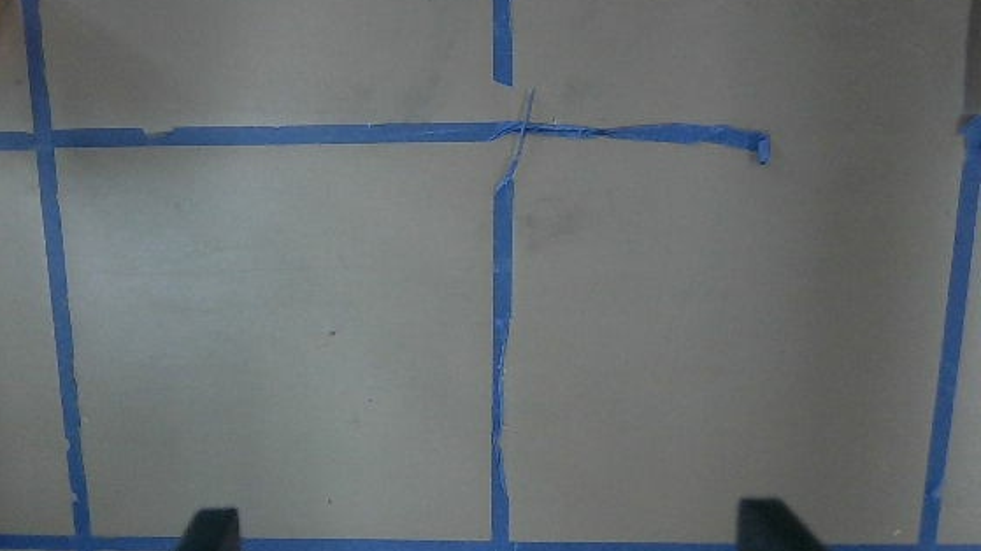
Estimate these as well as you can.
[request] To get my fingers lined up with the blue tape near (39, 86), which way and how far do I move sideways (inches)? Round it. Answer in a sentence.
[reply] The lateral shift required before the jaws line up with the blue tape near (39, 86) is 9 in to the left.
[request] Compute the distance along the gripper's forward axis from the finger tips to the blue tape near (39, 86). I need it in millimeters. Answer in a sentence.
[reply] The approach-axis offset between the TCP and the blue tape near (39, 86) is 277 mm.
